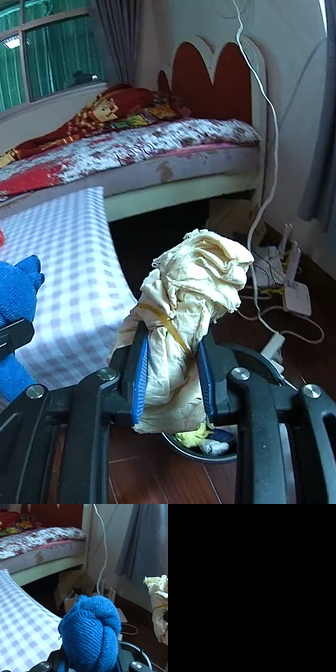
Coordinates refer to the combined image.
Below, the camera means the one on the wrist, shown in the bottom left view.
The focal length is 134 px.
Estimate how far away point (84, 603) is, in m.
0.095
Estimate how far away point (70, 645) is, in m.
0.083
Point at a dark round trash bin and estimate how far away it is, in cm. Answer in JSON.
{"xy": [138, 653], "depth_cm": 46.7}
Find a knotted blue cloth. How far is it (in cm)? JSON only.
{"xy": [91, 632], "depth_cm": 8.3}
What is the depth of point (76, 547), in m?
0.941
